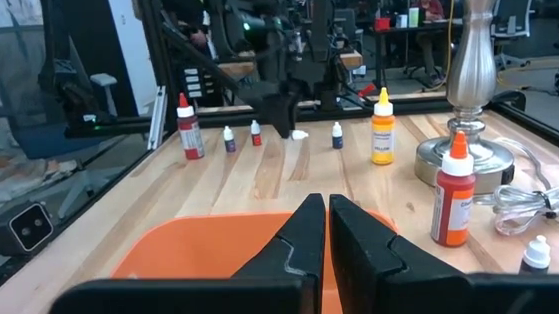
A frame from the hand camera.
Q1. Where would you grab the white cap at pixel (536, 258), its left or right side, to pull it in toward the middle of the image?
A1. Left.

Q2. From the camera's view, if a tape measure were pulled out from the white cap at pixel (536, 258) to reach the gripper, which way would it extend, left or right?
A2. Left.

